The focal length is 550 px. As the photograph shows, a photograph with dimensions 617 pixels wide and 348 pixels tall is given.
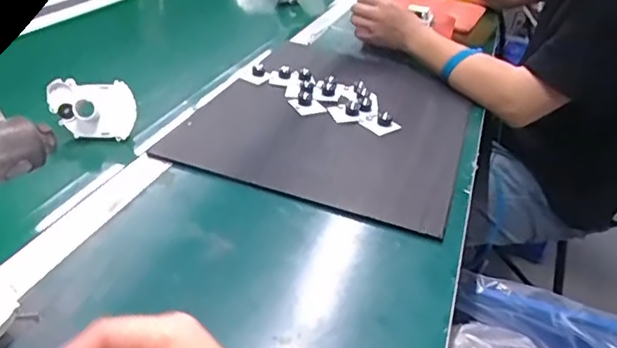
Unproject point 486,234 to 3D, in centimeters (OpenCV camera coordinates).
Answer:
(32.5, 11.1, 101.4)

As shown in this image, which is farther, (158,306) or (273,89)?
(273,89)

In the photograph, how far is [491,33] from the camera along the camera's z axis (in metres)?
1.278

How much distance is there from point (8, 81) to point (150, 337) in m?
1.764

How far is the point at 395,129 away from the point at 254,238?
319 millimetres

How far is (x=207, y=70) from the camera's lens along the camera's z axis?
192.4 cm

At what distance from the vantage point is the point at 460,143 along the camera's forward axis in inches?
30.77

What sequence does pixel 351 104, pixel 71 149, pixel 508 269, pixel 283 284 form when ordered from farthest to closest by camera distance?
pixel 508 269 → pixel 351 104 → pixel 71 149 → pixel 283 284

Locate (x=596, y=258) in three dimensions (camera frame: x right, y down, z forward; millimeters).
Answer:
(749, 220, 1442)

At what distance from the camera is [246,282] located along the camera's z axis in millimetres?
512

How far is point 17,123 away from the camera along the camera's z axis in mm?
255

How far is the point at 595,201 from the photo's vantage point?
3.574 ft

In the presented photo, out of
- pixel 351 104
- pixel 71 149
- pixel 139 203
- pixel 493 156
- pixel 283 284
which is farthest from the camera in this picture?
pixel 493 156

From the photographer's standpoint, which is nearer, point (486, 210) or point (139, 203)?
point (139, 203)

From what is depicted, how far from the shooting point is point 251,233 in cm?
56.1

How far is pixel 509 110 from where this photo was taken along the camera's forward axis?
0.913 meters

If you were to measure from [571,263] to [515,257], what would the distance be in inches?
5.90

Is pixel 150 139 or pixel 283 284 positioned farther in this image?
pixel 150 139

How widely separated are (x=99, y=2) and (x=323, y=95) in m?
1.020

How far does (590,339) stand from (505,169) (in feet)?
1.223

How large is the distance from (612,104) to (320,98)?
0.422 m

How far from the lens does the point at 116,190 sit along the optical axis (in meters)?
0.613

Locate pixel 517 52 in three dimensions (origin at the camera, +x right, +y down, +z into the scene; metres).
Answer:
(0.638, -0.369, 1.690)
